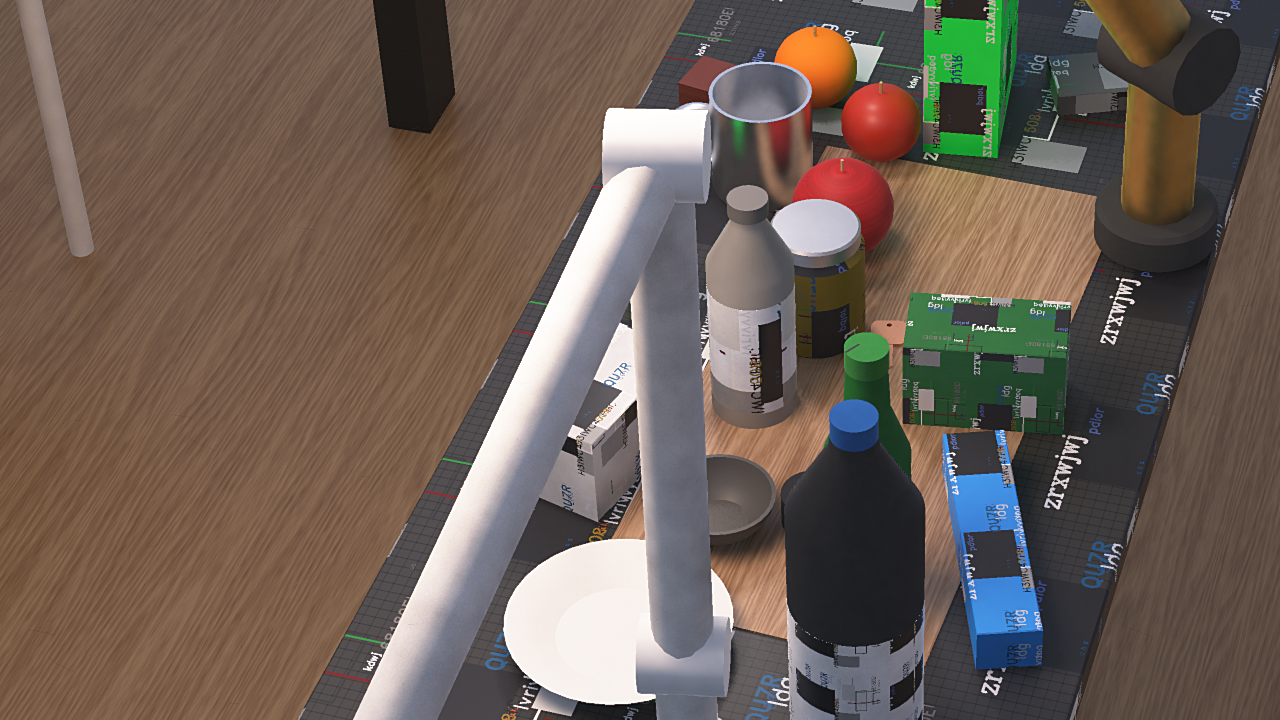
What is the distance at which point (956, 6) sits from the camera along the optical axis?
2.503m

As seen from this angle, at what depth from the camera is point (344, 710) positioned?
7.094ft

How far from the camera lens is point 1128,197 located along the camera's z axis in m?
2.461

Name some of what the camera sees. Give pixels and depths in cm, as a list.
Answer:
- key (890, 333): 242.7 cm
- mug (760, 129): 249.9 cm

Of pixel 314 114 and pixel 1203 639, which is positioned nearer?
pixel 1203 639

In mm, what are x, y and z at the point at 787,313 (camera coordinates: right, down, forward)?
(108, -34, 2299)

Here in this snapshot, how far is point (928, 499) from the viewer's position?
7.510 ft

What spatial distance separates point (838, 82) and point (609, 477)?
1.654 feet

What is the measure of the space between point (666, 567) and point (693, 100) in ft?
2.514

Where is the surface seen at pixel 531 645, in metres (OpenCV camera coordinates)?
(-0.076, 0.199, 2.181)

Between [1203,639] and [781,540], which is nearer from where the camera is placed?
[781,540]

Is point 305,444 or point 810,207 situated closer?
point 810,207

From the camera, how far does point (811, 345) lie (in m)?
2.397

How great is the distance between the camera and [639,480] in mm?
2322

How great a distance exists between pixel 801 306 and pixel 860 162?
16.7 centimetres

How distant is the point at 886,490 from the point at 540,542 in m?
0.428

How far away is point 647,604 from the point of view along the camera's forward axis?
2.217 meters

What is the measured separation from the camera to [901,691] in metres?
2.011
